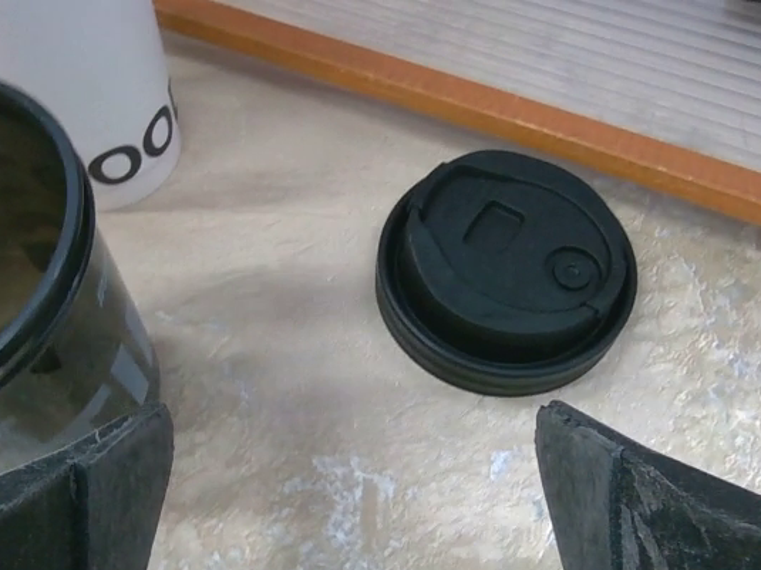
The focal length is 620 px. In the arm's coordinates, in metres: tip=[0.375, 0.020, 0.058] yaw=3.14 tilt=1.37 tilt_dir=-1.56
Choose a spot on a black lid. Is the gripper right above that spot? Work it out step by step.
Black lid: at (505, 252)
Going straight down, the gripper lands at: (362, 474)
Offset right in the picture ≈ 0.048 m
Offset up in the picture ≈ 0.064 m
Picture right, in the arm's axes = (cos(yaw), sin(yaw)) = (cos(3.14), sin(3.14)) = (-1.000, 0.002)
Picture up, in the arm's axes = (-sin(yaw), cos(yaw)) = (-0.002, -1.000)
Move = offset right * picture right + offset up * picture up = 0.048 * (-1.000, 0.002) + 0.064 * (-0.002, -1.000) = (-0.048, -0.064) m
Goal = tip + move = (0.375, 0.020) + (-0.048, -0.064) = (0.327, -0.044) m
Length of the move = sqrt((-0.048)^2 + (-0.064)^2) = 0.080 m
Lined up (within 0.02 m)? 0.080 >= 0.02, so no
